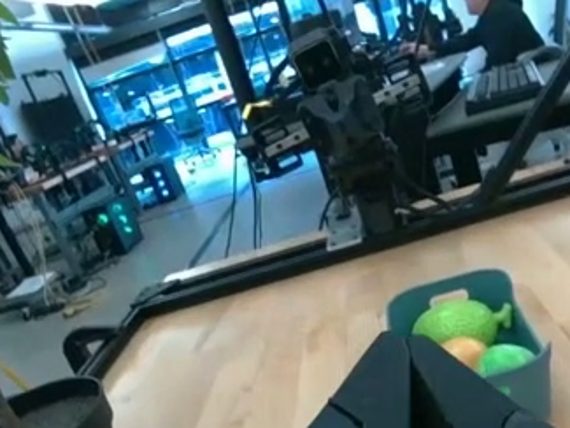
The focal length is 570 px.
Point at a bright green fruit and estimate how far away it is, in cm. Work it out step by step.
Position in the image: (453, 320)
Edge pixels: (418, 320), (509, 323)
Apparent size = sqrt((509 - 418)**2 + (323 - 320)**2) = 91 px
Real size ~ 7.4 cm
Depth = focal length * real size / apparent size = 570 * 7.4 / 91 = 46.4 cm
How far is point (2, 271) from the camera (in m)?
4.293
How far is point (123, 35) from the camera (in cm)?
469.3
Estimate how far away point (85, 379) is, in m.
0.426
